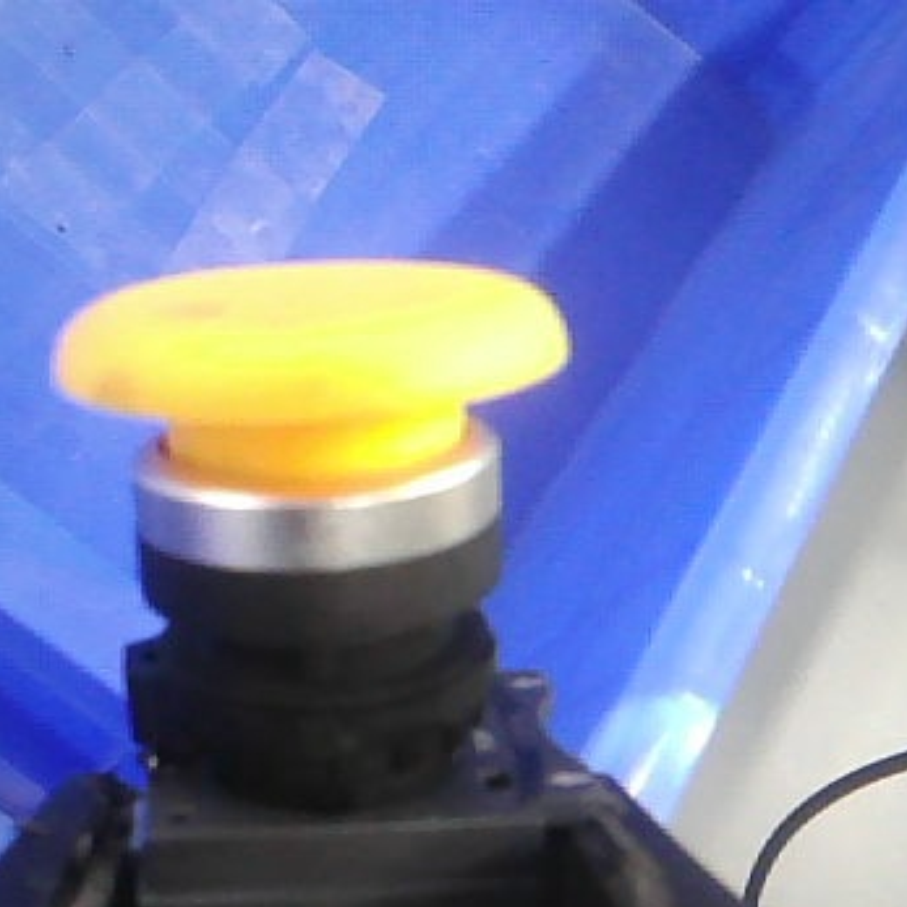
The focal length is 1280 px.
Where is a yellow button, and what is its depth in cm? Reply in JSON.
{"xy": [301, 377], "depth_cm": 8.9}
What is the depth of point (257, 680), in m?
0.102
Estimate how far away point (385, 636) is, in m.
0.098
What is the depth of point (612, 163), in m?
0.490
